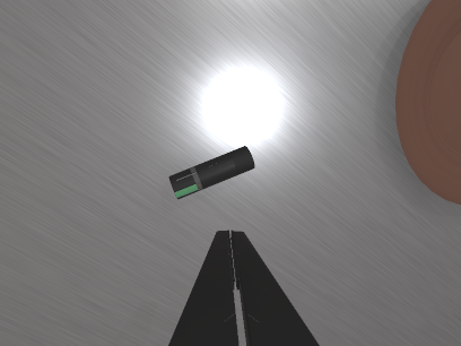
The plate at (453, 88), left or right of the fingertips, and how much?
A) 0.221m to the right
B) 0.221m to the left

A) 0.221m to the right

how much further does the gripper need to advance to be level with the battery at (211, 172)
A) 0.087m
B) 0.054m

A) 0.087m

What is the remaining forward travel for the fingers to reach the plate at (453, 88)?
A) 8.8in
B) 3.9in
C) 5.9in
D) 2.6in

C) 5.9in

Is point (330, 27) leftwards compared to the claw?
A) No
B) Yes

A) No

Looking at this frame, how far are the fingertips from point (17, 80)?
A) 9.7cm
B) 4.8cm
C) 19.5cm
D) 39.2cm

C) 19.5cm

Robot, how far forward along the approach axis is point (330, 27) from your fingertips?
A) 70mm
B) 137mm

B) 137mm

